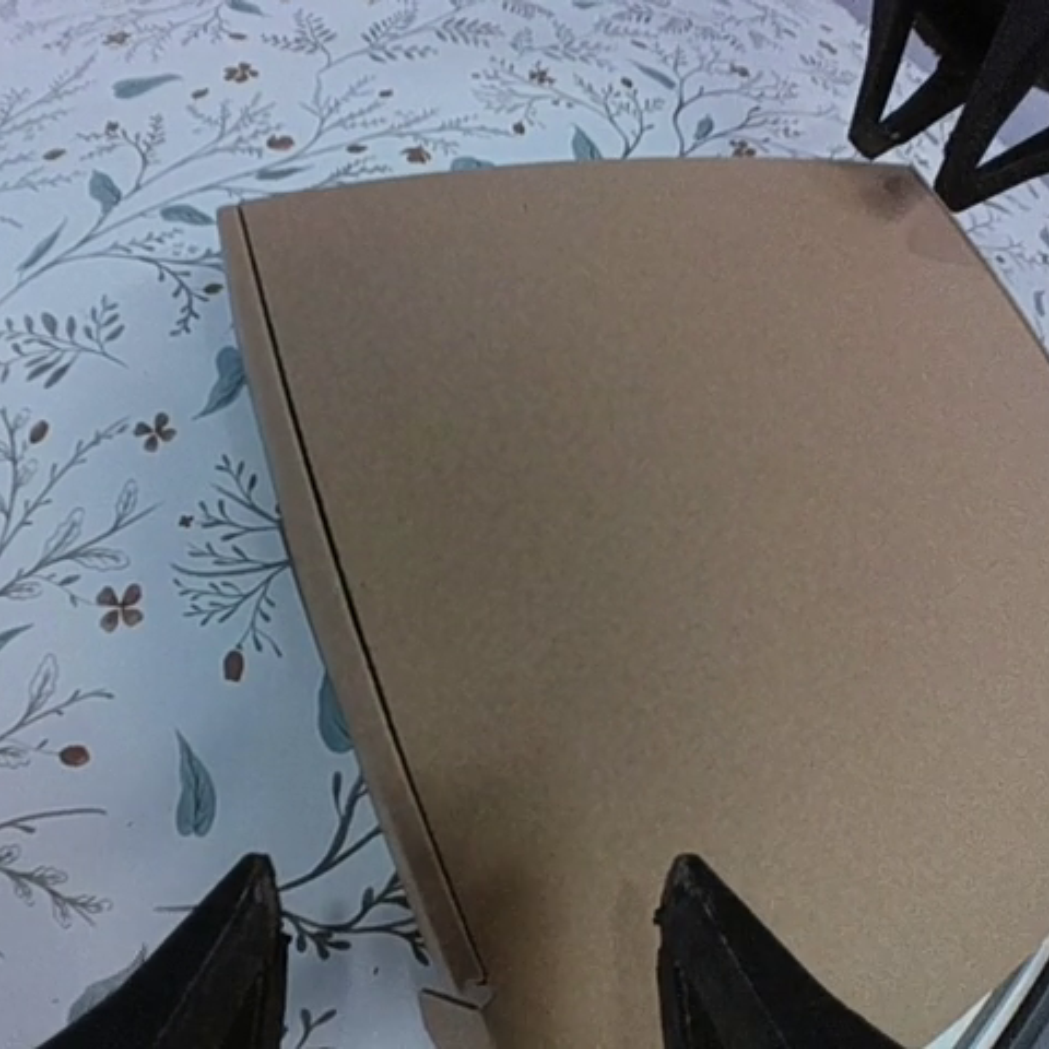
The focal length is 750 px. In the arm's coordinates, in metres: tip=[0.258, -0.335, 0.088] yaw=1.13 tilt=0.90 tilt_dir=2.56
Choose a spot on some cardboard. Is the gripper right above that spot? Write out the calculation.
Cardboard: pixel (717, 536)
Going straight down, the gripper lands at: (447, 889)
Offset right in the image ~ 0.056 m
Offset up in the image ~ 0.069 m
Image right, in the arm's axes = (cos(yaw), sin(yaw)) = (cos(1.13), sin(1.13)) = (0.427, 0.904)
Image up, in the arm's axes = (-sin(yaw), cos(yaw)) = (-0.904, 0.427)
Move = offset right * image right + offset up * image up = 0.056 * (0.427, 0.904) + 0.069 * (-0.904, 0.427) = (-0.038, 0.080) m
Target = tip + move = (0.258, -0.335) + (-0.038, 0.080) = (0.220, -0.255) m
Distance to move = sqrt((-0.038)**2 + 0.080**2) = 0.089 m
Lined up (within 0.02 m)? 0.089 >= 0.02, so no
